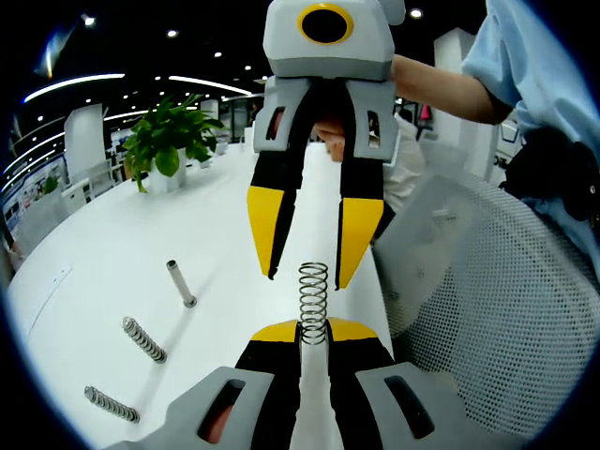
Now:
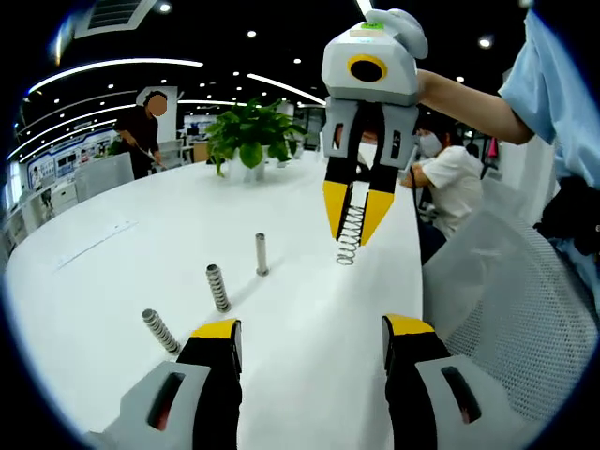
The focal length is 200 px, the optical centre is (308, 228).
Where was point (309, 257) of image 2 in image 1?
[239, 270]
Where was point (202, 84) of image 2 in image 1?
[125, 96]
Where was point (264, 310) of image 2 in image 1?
[201, 351]
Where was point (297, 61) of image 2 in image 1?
[218, 54]
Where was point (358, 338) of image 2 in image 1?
[315, 363]
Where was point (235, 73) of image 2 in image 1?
[157, 78]
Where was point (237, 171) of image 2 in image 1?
[158, 182]
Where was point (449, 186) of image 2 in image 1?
hidden
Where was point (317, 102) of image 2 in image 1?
[241, 93]
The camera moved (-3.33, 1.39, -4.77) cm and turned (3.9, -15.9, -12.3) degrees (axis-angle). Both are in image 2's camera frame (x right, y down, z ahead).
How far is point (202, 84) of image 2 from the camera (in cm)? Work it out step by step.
Same point in image 1: (125, 96)
Lens distortion: too large to triangulate
Estimated depth ≈ 398.1 cm
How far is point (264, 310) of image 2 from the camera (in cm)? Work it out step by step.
Same point in image 1: (201, 351)
Lens distortion: too large to triangulate
Estimated depth ≈ 20.5 cm
